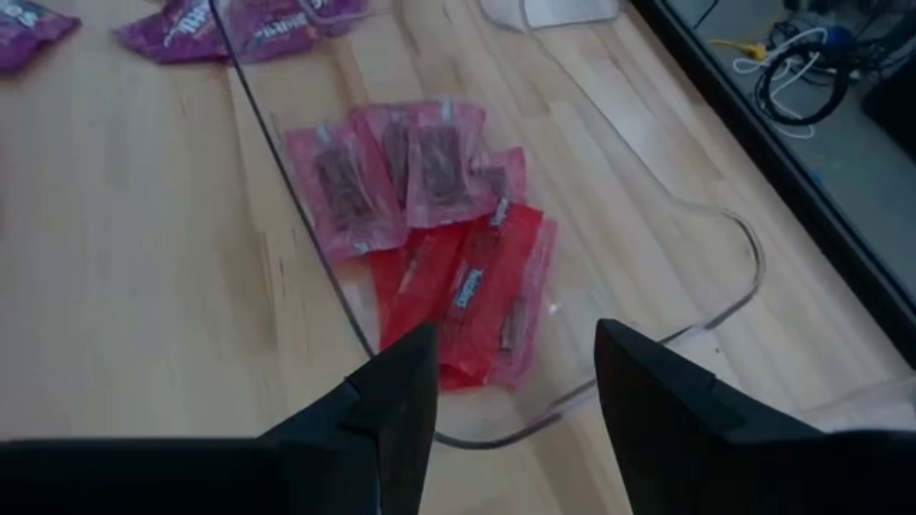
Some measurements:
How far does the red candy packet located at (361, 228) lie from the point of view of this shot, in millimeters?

About 278 mm.

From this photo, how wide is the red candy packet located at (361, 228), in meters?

It's about 0.051 m across.

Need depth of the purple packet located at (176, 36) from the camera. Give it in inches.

About 13.0 in from the camera.

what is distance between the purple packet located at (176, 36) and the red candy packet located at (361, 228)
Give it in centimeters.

Estimated: 20.9 cm.

